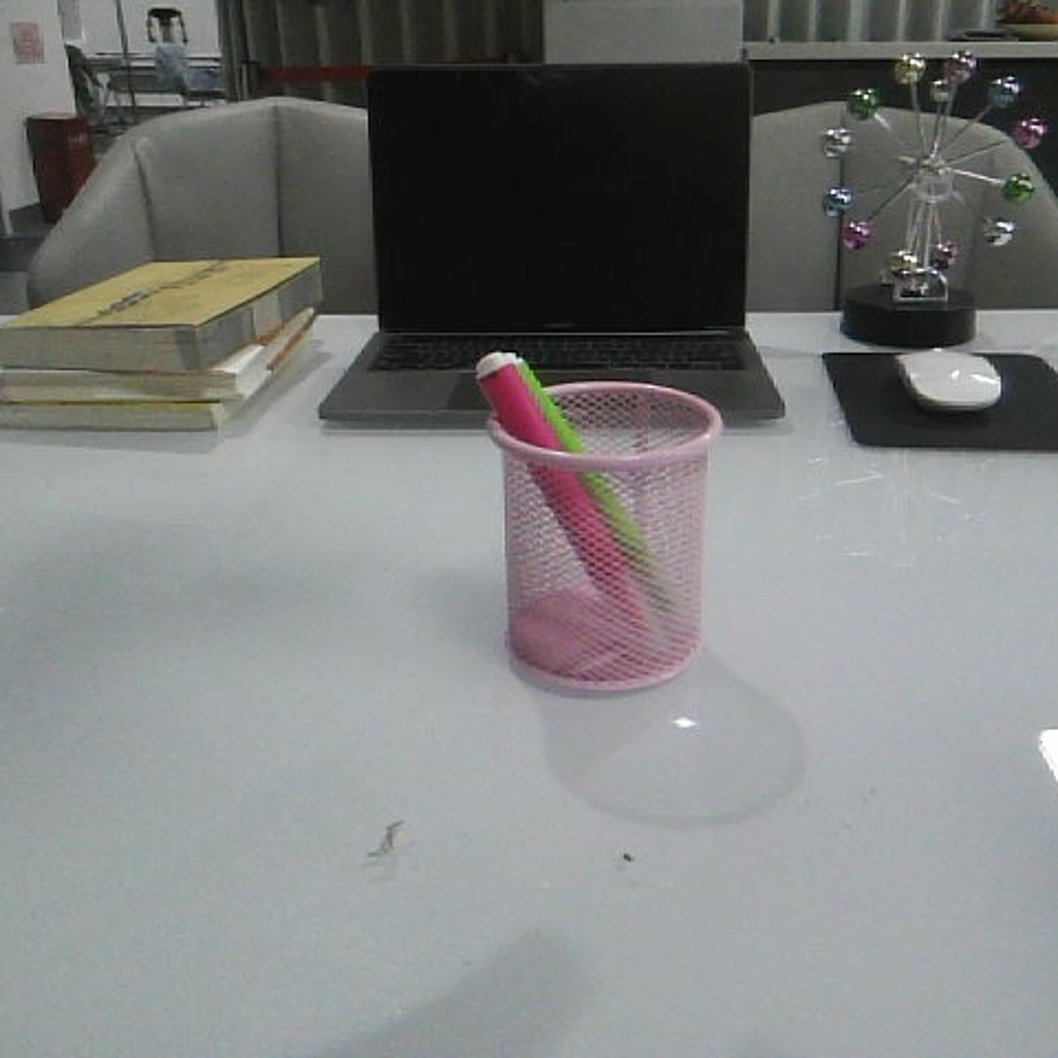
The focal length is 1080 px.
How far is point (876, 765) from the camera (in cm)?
38.2
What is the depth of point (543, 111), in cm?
85.2
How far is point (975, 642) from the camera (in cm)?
46.0
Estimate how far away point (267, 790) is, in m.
0.37
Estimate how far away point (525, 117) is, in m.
0.85
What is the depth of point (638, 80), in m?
0.85
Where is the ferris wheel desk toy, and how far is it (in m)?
(913, 303), 0.878 m
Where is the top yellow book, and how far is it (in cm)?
(179, 325), 68.0 cm
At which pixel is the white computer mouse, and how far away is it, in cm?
(948, 380), 70.5 cm
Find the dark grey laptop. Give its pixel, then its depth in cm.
(594, 221), 86.6 cm
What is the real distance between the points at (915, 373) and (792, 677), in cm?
35.3
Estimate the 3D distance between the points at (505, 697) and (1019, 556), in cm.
27.3
